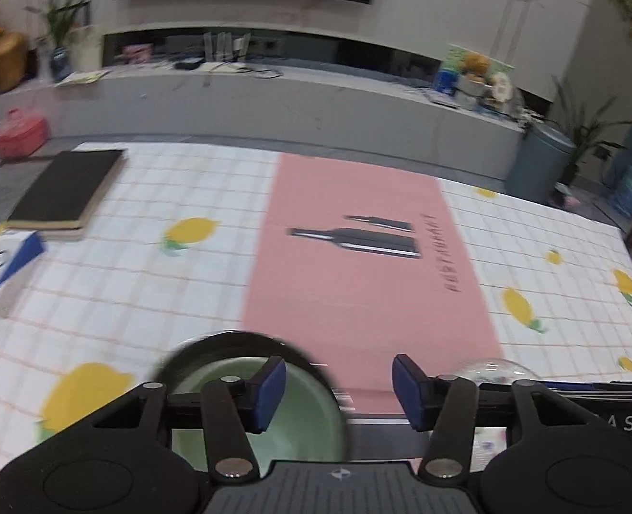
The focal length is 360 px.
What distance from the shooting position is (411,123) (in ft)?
5.01

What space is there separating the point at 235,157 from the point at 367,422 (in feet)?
1.57

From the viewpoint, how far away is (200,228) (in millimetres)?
444

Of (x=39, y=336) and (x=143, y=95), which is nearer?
(x=39, y=336)

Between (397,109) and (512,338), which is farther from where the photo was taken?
(397,109)

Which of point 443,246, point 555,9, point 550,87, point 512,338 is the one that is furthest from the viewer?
point 550,87

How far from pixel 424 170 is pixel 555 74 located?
3.431 feet

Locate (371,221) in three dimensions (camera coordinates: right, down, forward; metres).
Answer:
(0.078, -0.051, 0.505)

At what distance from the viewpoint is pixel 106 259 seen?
0.38 metres

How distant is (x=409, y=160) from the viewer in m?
1.64

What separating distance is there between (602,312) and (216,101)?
1.55m

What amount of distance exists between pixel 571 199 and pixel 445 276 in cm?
167.3

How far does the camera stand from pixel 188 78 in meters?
1.35

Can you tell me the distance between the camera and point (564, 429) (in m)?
0.06

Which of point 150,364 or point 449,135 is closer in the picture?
point 150,364

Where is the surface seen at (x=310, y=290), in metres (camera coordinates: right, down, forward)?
(-0.006, 0.037, 0.392)

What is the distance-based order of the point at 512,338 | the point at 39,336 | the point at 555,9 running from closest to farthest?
the point at 39,336 < the point at 512,338 < the point at 555,9

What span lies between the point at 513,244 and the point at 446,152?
4.033 feet

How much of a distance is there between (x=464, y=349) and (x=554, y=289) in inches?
9.21

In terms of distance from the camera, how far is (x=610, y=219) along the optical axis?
1730mm

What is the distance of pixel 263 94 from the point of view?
1.43m

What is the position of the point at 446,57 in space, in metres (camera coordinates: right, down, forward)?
(0.635, -1.014, 1.514)

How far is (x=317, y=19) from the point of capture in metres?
1.41
